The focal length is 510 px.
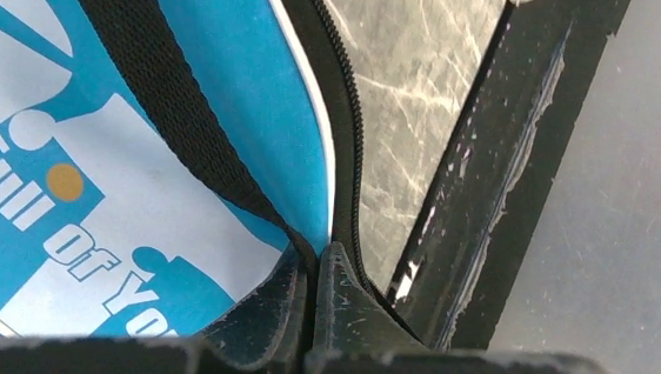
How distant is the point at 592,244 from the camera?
494mm

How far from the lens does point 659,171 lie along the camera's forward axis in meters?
0.530

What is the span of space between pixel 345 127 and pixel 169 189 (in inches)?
3.51

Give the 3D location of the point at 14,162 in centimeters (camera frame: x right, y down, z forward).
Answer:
(-12.3, -0.9, 19.9)

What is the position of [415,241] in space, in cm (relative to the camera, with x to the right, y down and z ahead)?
(6.7, 4.2, 39.3)

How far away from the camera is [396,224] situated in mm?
382

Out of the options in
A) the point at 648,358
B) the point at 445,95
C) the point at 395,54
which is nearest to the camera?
the point at 395,54

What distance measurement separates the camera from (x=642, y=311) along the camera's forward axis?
0.560m

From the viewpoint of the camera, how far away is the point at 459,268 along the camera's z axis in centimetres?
41.6

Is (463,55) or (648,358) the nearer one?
(463,55)

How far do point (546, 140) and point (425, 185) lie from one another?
13.1cm

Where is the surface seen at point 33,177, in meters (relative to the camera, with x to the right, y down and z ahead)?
(-0.116, -0.004, 0.200)

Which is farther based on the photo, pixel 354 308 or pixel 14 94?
pixel 14 94

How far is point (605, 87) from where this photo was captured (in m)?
0.464

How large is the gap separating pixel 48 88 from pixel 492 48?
0.321m

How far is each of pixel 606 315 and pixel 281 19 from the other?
53.1 centimetres

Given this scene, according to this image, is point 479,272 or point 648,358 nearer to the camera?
point 479,272

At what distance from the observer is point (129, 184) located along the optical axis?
199 mm

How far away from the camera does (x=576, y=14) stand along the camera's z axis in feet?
1.414

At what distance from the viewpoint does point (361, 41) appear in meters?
0.343

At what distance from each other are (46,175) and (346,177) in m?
0.131

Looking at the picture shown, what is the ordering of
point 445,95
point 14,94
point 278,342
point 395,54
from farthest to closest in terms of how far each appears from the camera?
point 445,95 → point 395,54 → point 14,94 → point 278,342

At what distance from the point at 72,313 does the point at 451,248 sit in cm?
29.1
